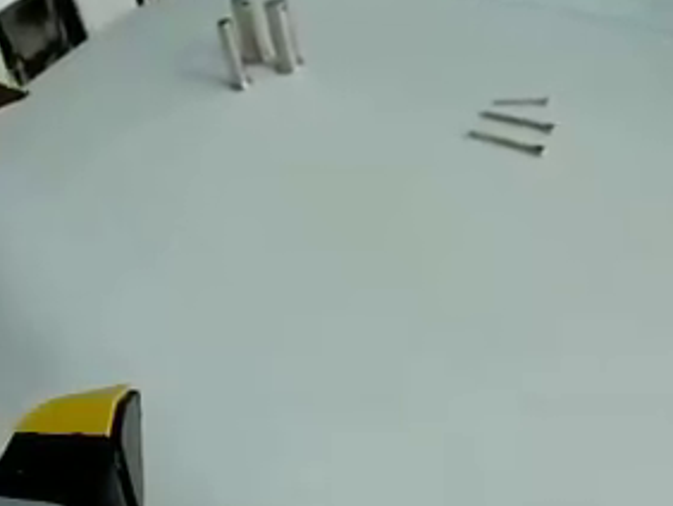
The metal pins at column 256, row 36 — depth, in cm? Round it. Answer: 42 cm
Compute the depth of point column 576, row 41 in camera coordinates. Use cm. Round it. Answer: 38 cm
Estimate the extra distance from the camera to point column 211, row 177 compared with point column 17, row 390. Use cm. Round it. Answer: 9 cm
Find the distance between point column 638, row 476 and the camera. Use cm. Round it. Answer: 17 cm
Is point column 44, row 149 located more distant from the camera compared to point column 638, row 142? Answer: yep
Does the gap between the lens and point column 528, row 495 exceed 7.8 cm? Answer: yep
